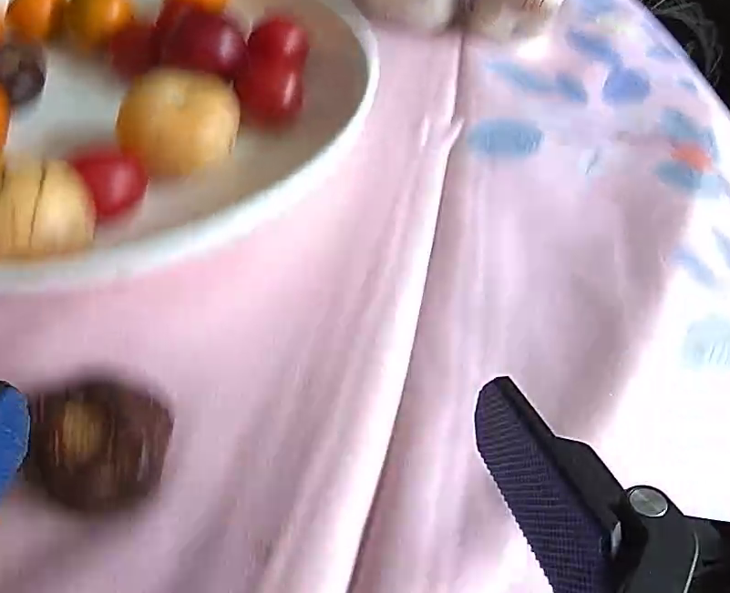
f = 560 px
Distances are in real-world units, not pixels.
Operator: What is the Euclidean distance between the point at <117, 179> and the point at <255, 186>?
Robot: 5.1 cm.
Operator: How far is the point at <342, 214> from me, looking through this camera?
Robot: 21.0 cm.
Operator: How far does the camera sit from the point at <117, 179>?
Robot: 16.3 cm.
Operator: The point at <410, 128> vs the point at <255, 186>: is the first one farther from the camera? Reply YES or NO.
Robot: YES.
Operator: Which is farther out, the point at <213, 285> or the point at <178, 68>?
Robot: The point at <178, 68>.
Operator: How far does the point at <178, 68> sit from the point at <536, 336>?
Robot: 17.6 cm.
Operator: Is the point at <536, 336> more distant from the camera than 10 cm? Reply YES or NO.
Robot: YES.
